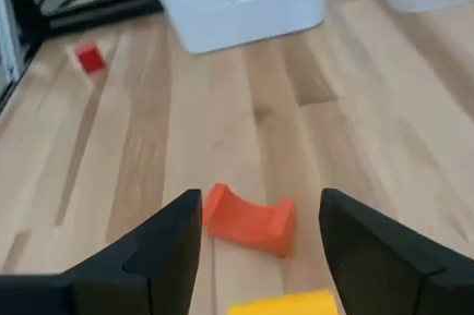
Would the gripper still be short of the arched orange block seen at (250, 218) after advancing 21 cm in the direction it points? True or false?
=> False.
